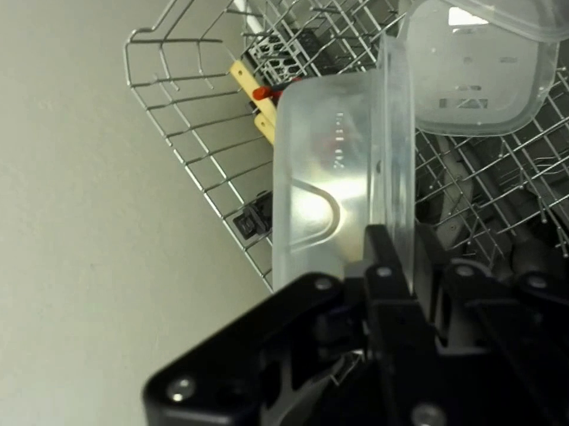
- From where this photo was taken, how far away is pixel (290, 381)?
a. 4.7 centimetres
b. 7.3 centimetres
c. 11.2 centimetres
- c
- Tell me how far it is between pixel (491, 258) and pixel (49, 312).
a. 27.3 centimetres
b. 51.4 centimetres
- b
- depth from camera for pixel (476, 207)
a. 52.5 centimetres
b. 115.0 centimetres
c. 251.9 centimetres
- a
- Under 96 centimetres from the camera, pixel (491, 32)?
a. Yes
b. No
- a
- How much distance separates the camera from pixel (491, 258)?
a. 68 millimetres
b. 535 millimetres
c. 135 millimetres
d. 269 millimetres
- b
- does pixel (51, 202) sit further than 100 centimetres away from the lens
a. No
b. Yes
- a
